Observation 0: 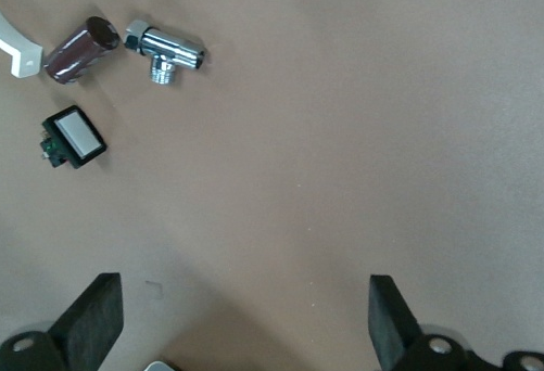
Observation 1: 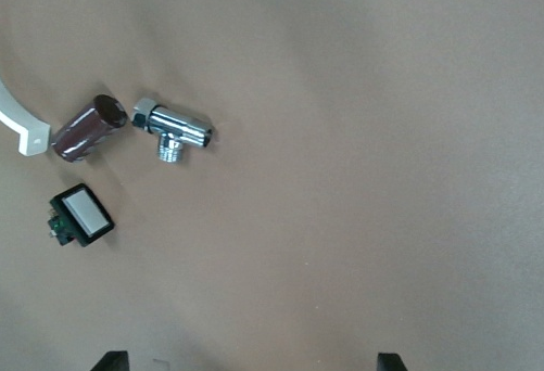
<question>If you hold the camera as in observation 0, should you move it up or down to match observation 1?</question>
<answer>up</answer>
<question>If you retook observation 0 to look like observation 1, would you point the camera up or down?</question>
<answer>up</answer>
